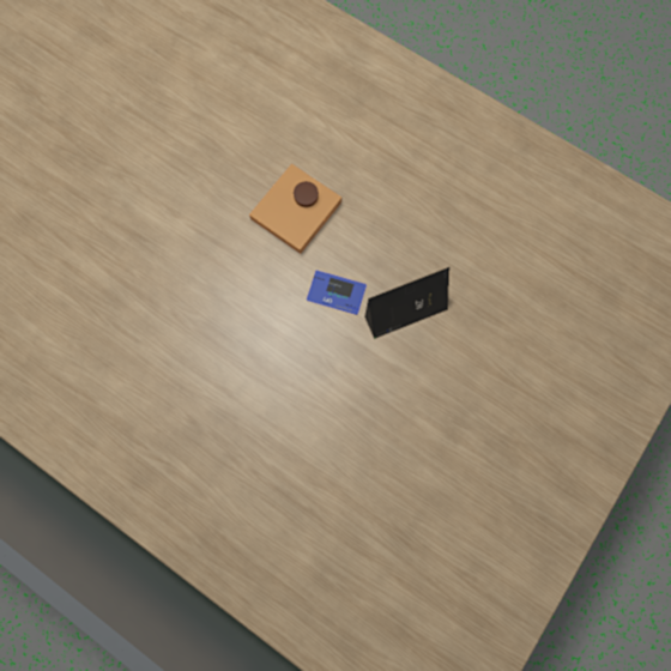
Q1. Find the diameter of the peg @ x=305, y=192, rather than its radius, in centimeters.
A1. 4.1 cm

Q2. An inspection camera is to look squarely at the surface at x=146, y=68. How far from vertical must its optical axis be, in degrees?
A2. 0 deg

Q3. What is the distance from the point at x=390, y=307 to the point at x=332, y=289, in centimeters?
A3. 11.5 cm

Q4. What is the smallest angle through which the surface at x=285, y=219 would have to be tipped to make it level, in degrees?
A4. 0 deg

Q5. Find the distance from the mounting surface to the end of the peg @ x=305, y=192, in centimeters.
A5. 1.2 cm

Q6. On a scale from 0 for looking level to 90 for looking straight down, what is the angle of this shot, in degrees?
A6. 76 deg

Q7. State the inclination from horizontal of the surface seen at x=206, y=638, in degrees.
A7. 90 deg

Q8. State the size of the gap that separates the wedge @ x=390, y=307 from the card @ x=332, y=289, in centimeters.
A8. 1.1 cm

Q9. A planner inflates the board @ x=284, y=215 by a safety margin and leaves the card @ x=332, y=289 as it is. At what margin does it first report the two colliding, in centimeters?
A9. 3.8 cm

